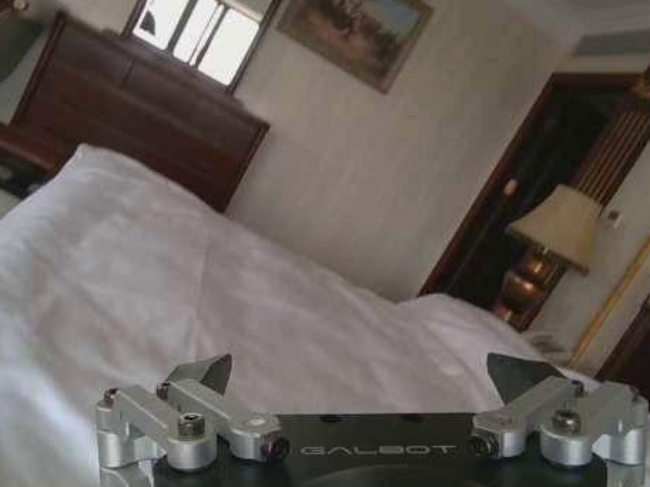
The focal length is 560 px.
The photo places the white sheets near 84,272 at a depth of 0.85 m.
The photo places point 463,91 at a depth of 3.65 m.
The photo places point 636,305 at a depth of 2.36 m.
The photo places point 463,79 at a depth of 3.63 m.
The photo places point 566,274 at a depth of 2.80 m.
The photo places point 69,212 at a depth of 1.04 m.
Point 70,220 has a depth from the camera of 1.02 m.
